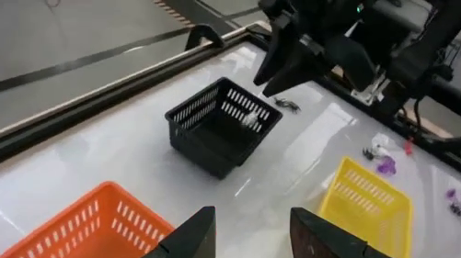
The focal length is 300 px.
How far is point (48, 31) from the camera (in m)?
2.02
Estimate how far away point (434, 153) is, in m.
0.66
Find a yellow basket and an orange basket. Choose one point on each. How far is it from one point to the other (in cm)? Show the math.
Yellow basket: at (364, 206), depth ≈ 44.2 cm
Orange basket: at (107, 229), depth ≈ 28.7 cm
Offset across the image ≈ 32.0 cm
Depth offset = 44.2 − 28.7 = 15.5 cm
Distance = √(offset across the image² + depth offset²) = √(32.0² + 15.5²) = 35.6 cm
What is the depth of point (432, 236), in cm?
46.2
